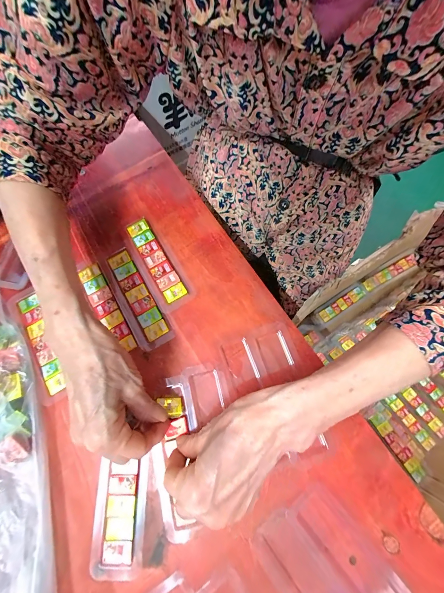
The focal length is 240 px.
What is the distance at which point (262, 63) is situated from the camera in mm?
204

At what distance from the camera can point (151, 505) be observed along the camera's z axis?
230mm

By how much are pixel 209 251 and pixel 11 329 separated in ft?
0.805

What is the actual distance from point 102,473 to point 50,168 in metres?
0.297

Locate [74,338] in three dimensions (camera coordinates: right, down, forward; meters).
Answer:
(-0.110, 0.032, 0.178)

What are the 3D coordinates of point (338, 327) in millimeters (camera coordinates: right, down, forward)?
(307, 80, 625)

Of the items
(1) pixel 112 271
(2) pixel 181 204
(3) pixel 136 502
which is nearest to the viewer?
(3) pixel 136 502

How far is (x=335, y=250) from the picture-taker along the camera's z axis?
1.317 feet

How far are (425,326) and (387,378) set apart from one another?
0.049 m

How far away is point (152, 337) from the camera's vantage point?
0.267 metres

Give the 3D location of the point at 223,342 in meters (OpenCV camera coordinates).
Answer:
(0.001, 0.053, 0.271)

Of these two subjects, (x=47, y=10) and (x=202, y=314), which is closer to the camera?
(x=47, y=10)

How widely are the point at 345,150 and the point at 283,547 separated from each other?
1.278 feet

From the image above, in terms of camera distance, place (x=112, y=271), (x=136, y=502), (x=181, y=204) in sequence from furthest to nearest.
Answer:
(x=181, y=204)
(x=112, y=271)
(x=136, y=502)

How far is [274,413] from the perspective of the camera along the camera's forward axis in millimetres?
173

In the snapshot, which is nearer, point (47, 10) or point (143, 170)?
point (47, 10)

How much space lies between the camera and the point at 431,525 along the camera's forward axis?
21.9 cm

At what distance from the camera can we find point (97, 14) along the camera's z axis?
0.171 metres

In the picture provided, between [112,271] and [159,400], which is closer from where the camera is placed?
[159,400]

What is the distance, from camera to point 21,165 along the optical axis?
204 mm

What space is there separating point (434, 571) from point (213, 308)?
0.313 metres

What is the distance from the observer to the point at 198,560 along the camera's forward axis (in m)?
0.216

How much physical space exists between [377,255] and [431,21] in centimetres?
27.1
